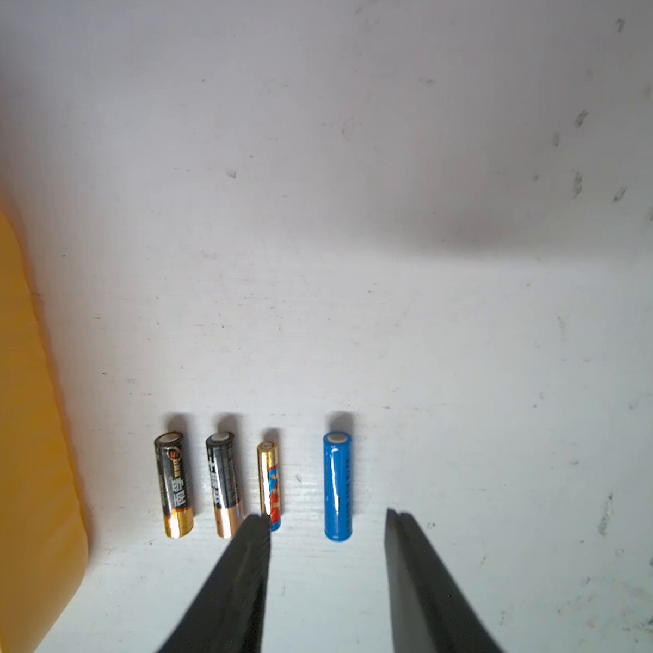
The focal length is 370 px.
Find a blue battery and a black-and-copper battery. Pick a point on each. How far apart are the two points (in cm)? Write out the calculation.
Blue battery: at (336, 441), depth ≈ 17.3 cm
Black-and-copper battery: at (176, 499), depth ≈ 18.2 cm
Offset across the image ≈ 8.5 cm
Depth offset = 18.2 − 17.3 = 0.9 cm
Total distance = √(offset across the image² + depth offset²) = √(8.5² + 0.9²) = 8.5 cm
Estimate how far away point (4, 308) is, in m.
0.160
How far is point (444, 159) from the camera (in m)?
0.158
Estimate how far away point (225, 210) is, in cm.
16.9
